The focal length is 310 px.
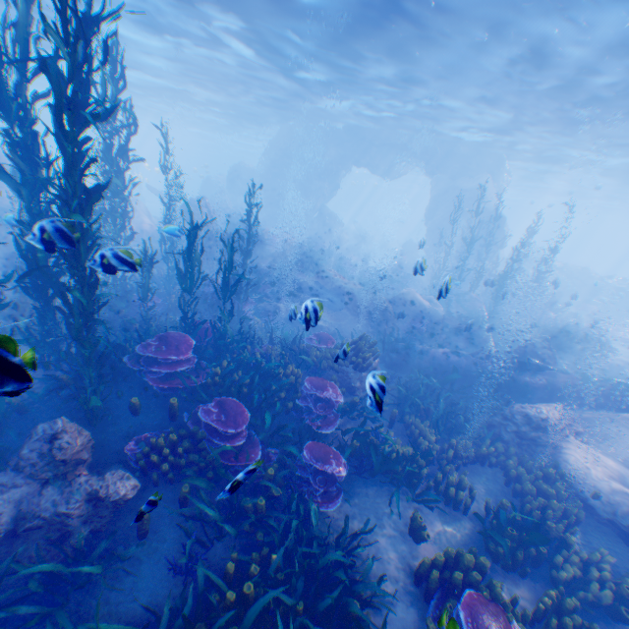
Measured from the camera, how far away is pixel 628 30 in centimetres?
1034

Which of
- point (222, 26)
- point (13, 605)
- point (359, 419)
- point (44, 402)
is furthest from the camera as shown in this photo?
point (222, 26)

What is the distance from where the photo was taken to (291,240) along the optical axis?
22844mm

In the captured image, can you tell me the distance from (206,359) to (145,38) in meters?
20.6

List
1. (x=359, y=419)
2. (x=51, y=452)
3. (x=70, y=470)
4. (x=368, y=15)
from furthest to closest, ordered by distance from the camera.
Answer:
(x=368, y=15) > (x=359, y=419) > (x=70, y=470) > (x=51, y=452)

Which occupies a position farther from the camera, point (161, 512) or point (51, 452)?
point (161, 512)

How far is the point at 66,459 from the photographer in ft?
17.2

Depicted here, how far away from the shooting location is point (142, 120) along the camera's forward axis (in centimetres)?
4894

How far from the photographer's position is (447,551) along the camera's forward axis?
5.31 meters

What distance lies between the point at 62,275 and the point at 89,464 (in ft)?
14.0

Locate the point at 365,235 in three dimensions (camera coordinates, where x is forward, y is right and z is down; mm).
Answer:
(46969, 7559, -11816)

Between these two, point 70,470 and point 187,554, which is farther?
point 70,470

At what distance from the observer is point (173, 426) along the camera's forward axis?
695 centimetres

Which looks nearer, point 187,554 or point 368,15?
point 187,554

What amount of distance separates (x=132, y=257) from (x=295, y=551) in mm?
5290

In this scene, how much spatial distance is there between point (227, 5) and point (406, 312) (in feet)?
53.4

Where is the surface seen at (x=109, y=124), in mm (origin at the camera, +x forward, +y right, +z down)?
(8953, -5834, -5414)

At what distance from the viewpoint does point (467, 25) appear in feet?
37.9

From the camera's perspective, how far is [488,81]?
15.5 meters

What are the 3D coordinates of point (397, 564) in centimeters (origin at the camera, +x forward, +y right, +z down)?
(561, 148, 446)

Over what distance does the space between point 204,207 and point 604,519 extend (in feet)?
71.9

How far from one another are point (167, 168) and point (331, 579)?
1359 cm

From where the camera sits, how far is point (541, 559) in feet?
19.3
